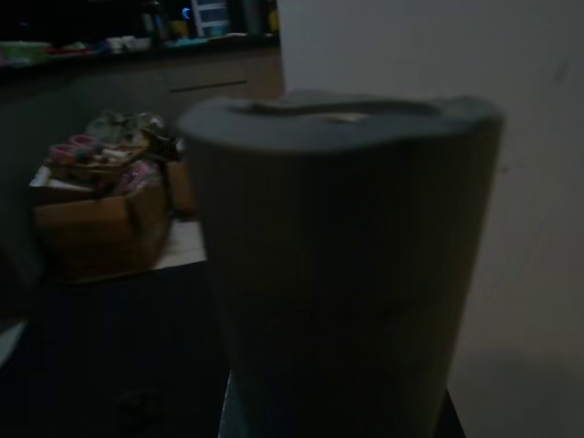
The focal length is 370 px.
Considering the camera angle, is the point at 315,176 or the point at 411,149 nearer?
the point at 315,176

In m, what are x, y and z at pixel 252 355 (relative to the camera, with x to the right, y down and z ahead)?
(-0.009, 0.032, 0.085)

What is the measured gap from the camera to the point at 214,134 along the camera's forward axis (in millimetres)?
99

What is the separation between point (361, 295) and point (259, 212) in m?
0.03

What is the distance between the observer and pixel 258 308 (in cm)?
8.0

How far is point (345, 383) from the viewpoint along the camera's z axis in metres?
0.08

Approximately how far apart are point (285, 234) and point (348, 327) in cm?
2.4

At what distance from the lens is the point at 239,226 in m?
0.08

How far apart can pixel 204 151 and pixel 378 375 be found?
0.232 ft

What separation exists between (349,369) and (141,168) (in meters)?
1.53

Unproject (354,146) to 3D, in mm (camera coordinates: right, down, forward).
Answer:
(15, -17, 91)

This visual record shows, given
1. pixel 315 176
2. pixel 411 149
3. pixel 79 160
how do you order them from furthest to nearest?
pixel 79 160 > pixel 411 149 > pixel 315 176

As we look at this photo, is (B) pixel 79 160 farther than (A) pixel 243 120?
Yes

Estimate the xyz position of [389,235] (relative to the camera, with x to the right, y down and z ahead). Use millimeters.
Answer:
(27, 5, 102)

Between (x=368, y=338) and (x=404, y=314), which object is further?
(x=404, y=314)

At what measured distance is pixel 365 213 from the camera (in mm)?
95

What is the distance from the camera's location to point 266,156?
90 mm

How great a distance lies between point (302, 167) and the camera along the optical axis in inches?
3.47

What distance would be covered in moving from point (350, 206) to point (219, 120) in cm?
4.6

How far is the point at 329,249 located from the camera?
7.5cm

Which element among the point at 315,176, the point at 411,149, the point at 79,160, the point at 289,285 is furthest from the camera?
the point at 79,160

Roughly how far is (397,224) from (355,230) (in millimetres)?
14

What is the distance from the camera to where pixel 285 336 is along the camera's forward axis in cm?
7.8
